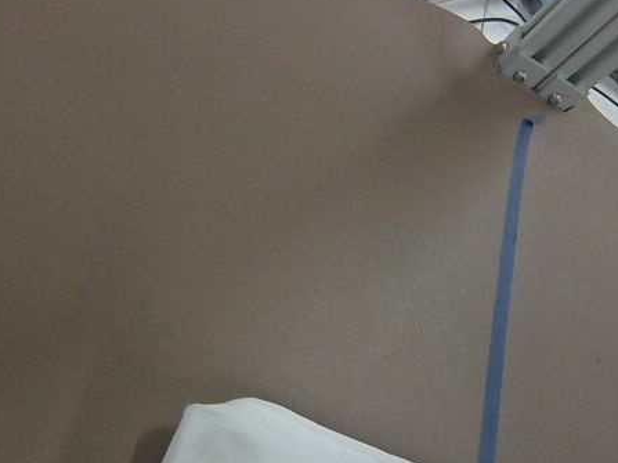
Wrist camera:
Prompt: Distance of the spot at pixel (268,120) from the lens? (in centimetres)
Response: 36.4 cm, roughly.

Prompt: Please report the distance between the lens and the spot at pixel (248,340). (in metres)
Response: Depth: 0.298 m.

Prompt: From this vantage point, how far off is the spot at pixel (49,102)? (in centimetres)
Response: The depth is 31.1 cm.

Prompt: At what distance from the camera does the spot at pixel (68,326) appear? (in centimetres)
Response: The camera is 26.8 cm from the spot at pixel (68,326).

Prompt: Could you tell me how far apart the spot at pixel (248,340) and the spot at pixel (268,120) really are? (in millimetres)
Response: Somewhere around 131 mm.

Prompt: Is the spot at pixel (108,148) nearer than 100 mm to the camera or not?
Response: No.

